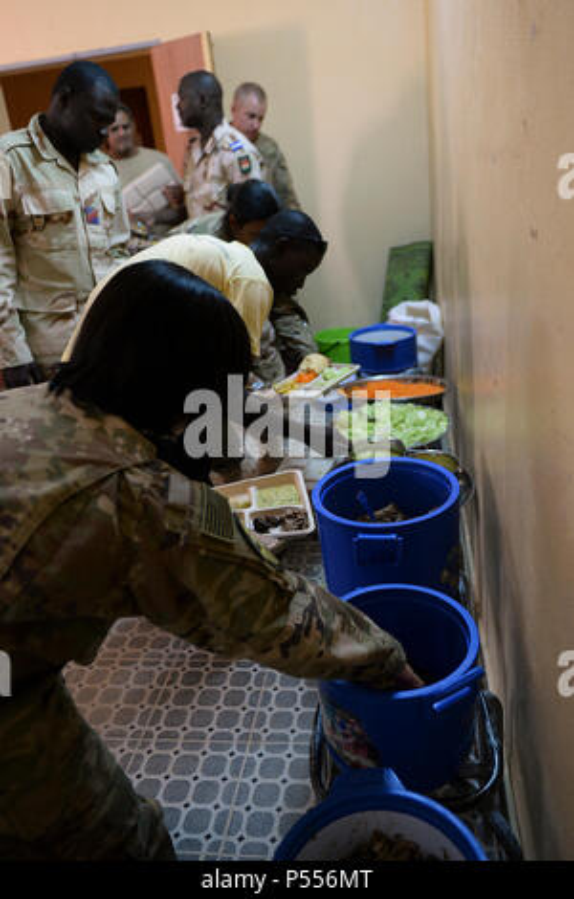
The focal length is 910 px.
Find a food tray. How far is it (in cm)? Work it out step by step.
Pixel: (263, 507)
Edge pixels: (215, 488), (312, 513)
Size in pixels = sqrt((312 - 215)^2 + (513 - 488)^2) = 100 px
Real size: about 29.2 cm
Depth = focal length * real size / size in pixels = 910 * 29.2 / 100 = 265.7 cm
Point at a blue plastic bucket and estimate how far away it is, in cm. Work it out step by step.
Pixel: (372, 815)
Edge pixels: (297, 823), (471, 833)
Size in pixels = sqrt((471 - 297)^2 + (833 - 823)^2) = 174 px
Real size: about 28.0 cm
Depth = focal length * real size / size in pixels = 910 * 28.0 / 174 = 146.4 cm
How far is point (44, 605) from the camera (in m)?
1.438
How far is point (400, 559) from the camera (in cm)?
188.5
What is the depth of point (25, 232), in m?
2.973
